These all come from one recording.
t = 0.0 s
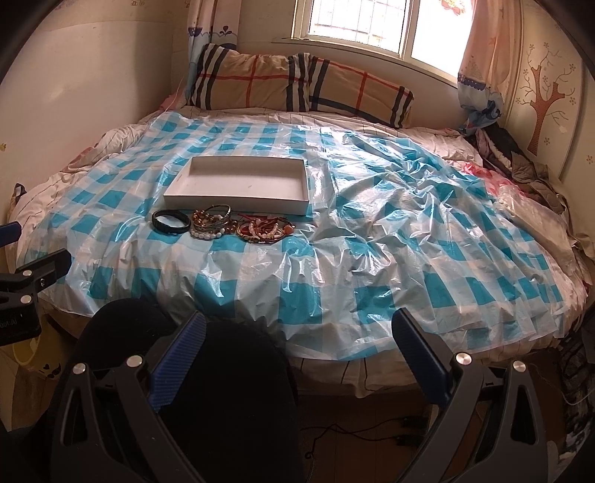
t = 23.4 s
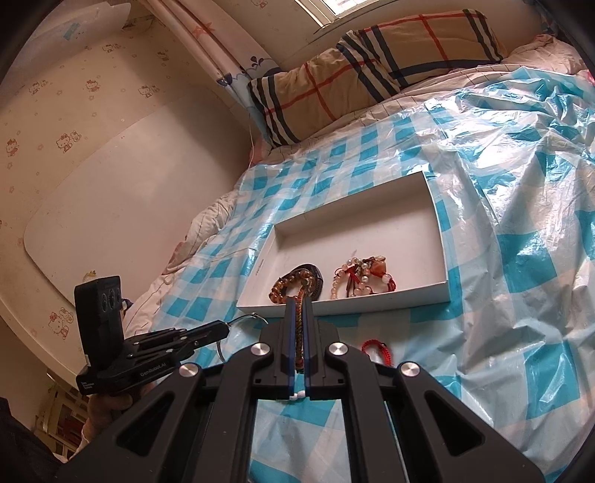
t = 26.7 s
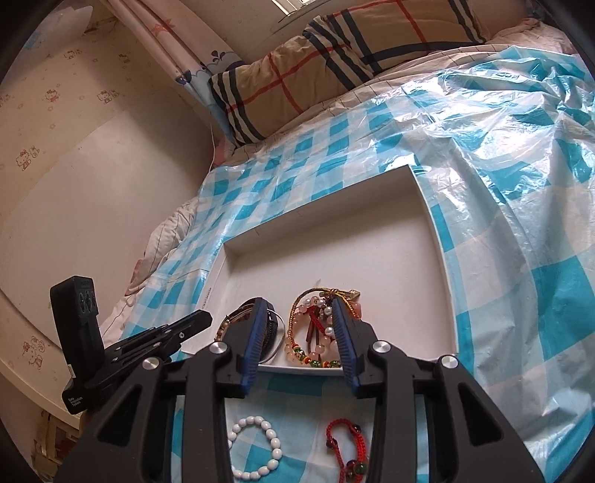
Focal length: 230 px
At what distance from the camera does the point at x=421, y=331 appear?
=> I'd estimate 13.8 centimetres.
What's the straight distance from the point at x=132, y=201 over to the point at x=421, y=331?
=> Looks like 103.6 centimetres.
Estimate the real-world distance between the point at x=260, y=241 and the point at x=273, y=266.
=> Roughly 5.3 centimetres in a straight line.
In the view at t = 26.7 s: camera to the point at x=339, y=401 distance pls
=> The point at x=339, y=401 sits about 13.9 centimetres away.
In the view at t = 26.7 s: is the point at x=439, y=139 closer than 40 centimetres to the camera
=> yes
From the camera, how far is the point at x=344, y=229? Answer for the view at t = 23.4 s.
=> 35.5 centimetres.
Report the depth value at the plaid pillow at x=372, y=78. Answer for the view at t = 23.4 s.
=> That's 67.1 centimetres.
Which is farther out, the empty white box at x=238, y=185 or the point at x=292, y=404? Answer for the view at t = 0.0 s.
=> The empty white box at x=238, y=185 is deeper.
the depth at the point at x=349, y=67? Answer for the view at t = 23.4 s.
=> Maybe 67.8 centimetres.
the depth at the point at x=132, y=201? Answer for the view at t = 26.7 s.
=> Roughly 76.0 centimetres.
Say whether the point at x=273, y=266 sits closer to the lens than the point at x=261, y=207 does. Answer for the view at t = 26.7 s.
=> yes
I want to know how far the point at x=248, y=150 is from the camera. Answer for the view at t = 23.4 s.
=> It's roughly 127.8 centimetres from the lens.
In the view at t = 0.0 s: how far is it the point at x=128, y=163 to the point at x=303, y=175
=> 54.7 centimetres or so.
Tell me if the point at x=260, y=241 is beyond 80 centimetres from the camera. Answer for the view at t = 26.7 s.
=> no
